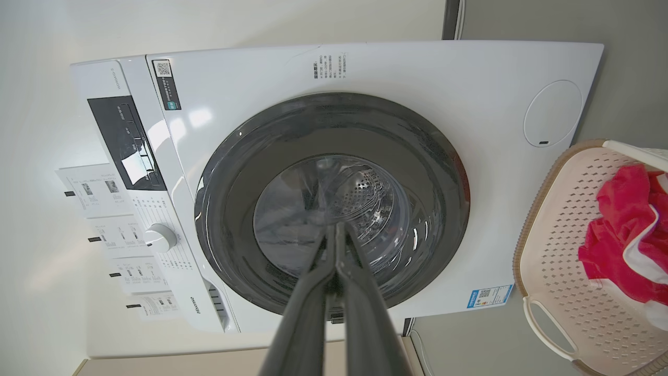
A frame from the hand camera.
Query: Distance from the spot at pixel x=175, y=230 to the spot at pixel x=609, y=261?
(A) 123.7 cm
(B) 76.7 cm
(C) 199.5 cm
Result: B
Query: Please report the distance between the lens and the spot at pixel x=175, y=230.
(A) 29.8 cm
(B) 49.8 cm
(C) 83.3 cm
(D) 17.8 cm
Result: B
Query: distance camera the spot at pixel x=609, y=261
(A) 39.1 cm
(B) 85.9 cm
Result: A
